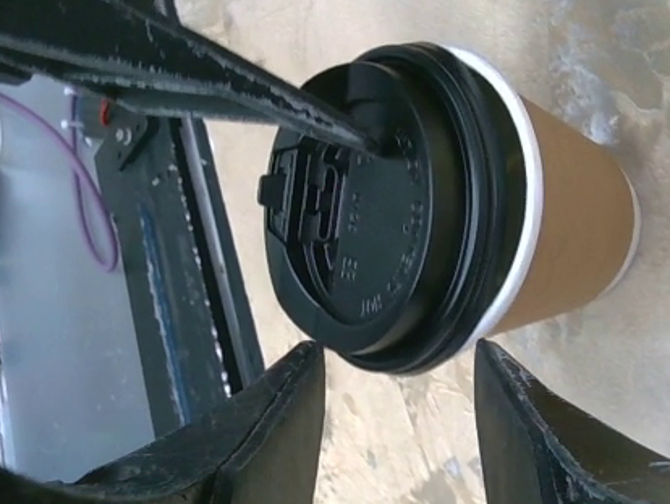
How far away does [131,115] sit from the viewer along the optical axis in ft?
1.725

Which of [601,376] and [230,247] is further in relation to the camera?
[230,247]

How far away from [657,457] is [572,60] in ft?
0.632

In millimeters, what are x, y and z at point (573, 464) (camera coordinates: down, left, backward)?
(25, -29, -73)

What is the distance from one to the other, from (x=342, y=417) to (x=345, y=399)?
0.010 meters

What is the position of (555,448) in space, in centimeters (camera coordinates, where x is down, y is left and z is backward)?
(2.5, -2.9, -7.9)

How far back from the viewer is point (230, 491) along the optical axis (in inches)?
2.79

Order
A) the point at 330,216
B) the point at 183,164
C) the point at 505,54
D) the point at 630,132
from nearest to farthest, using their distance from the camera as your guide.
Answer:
the point at 330,216 < the point at 630,132 < the point at 505,54 < the point at 183,164

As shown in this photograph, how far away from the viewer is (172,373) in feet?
1.544

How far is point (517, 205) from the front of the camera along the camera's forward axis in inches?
5.70

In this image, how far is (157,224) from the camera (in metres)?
0.502

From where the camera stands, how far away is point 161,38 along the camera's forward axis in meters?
0.133

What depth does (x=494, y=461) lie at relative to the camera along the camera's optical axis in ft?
0.365

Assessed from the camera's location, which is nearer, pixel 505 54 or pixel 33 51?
pixel 33 51

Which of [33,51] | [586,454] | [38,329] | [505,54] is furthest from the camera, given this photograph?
[38,329]

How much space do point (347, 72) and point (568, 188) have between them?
2.61 inches

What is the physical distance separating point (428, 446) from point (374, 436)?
37 mm

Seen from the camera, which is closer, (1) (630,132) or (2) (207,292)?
(1) (630,132)

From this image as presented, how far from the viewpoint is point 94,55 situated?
5.12 inches

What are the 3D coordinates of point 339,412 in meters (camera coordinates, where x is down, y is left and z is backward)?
(0.085, -0.003, -0.338)

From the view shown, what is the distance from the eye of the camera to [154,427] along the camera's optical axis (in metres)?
0.494

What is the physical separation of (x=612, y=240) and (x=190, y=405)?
1.129 feet
